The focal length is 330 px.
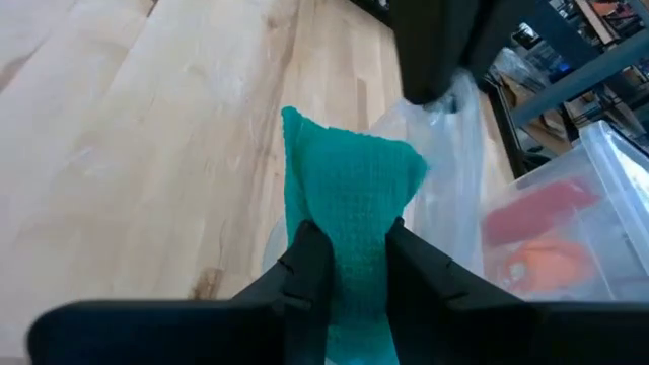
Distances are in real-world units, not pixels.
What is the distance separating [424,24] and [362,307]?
0.073m

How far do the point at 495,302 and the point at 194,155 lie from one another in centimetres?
22.4

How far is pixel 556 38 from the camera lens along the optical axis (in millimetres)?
1782

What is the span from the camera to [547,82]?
1.784 m

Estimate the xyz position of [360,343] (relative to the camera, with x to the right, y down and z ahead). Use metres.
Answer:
(0.010, 0.044, 0.090)

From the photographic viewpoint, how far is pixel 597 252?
280 mm

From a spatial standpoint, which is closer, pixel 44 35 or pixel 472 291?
pixel 472 291

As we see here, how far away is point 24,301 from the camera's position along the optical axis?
156 millimetres

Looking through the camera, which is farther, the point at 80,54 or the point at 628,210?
the point at 628,210

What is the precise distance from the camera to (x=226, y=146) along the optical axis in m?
0.258

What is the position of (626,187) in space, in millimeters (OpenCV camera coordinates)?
(248, 4, 266)

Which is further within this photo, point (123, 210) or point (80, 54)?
point (80, 54)

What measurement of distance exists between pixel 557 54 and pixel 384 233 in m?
2.328

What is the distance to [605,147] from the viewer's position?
0.942 feet

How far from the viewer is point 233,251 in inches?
8.74

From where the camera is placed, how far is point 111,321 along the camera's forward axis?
34 mm

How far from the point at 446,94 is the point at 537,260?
0.328 meters

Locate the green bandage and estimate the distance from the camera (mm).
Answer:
[349,193], 91 mm
